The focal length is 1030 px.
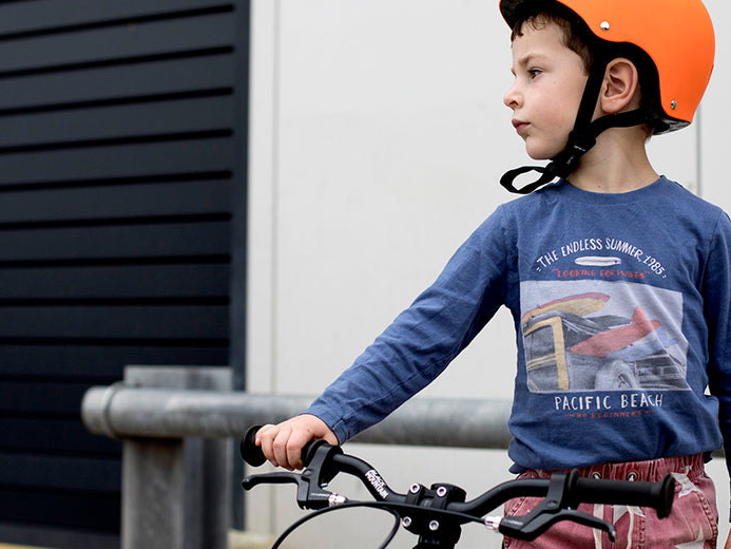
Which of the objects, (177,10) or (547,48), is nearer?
(547,48)

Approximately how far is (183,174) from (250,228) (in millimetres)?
657

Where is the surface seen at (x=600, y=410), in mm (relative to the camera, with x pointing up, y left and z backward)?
(-213, -370, -1598)

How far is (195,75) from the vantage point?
4488 mm

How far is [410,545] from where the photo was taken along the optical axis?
362 cm

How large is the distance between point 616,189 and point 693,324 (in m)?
0.27

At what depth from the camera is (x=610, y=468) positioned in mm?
1593

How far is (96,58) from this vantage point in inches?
188

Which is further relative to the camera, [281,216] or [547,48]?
[281,216]

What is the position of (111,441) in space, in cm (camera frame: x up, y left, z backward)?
(-76, 115, -473)

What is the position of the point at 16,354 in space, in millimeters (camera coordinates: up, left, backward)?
(-383, 1678, -5029)

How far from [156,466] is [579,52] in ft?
6.97

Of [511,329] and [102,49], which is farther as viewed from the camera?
[102,49]

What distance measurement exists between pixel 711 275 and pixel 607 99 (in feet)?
1.13

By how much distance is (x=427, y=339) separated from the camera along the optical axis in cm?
167

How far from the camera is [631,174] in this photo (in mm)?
1757

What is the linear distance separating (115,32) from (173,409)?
2255 mm

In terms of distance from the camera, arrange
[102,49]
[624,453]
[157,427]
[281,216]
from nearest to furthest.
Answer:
[624,453] < [157,427] < [281,216] < [102,49]

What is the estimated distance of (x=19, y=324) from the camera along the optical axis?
198 inches

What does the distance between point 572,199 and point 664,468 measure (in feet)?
1.53

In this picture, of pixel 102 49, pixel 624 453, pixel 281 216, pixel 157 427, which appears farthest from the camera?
pixel 102 49

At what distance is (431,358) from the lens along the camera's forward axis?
167cm

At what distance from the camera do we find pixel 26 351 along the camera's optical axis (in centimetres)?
499
